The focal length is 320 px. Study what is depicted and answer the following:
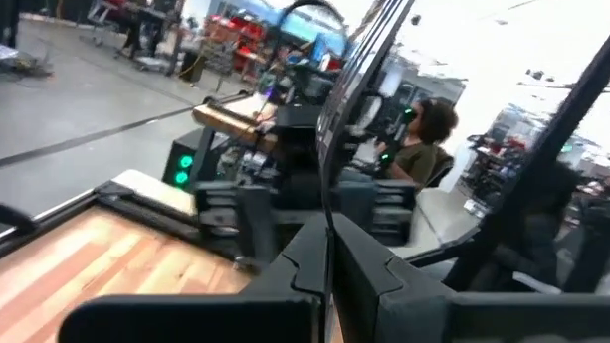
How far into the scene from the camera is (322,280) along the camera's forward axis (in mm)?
63

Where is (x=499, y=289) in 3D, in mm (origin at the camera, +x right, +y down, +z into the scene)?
(955, 583, 1570)

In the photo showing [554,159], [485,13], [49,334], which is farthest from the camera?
[485,13]

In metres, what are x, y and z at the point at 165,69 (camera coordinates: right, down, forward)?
(-2.481, -1.825, 5.713)

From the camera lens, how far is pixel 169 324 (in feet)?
0.11

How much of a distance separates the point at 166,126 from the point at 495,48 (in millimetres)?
4600

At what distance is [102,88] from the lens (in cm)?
407.4

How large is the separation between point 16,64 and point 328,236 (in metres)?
4.68

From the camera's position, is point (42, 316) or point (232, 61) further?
point (232, 61)

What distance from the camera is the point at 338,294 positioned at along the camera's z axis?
88 millimetres

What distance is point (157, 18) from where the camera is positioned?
5411mm

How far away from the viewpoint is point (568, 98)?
0.52 meters

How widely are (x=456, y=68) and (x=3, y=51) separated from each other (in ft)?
18.54

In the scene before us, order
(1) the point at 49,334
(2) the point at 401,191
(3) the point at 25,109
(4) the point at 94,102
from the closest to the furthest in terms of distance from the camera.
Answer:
(2) the point at 401,191 → (1) the point at 49,334 → (3) the point at 25,109 → (4) the point at 94,102

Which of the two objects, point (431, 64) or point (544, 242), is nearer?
point (544, 242)

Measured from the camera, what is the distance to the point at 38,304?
1.389 ft

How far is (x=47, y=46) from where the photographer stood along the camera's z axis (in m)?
4.69

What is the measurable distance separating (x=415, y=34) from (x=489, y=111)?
63.05 inches

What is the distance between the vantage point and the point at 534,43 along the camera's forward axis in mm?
4457

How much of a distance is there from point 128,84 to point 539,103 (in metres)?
6.01

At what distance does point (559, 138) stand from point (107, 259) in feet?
2.56

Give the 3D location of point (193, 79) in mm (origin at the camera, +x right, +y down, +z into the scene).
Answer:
(-1981, -1644, 5712)

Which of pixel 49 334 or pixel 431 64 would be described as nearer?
pixel 49 334
